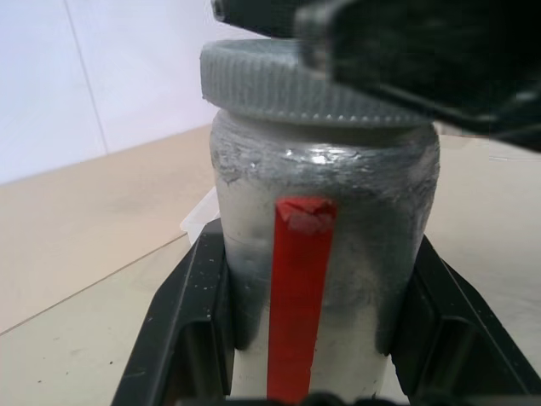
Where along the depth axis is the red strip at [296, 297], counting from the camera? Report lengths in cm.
That's 6.0 cm.

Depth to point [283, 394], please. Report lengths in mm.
72 mm or so.

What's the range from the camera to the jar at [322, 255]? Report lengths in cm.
5.7 cm or so.

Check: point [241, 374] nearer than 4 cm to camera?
Nope.

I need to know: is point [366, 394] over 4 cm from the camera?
Yep.

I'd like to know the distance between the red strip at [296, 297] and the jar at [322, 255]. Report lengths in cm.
Straight line: 0.9 cm.

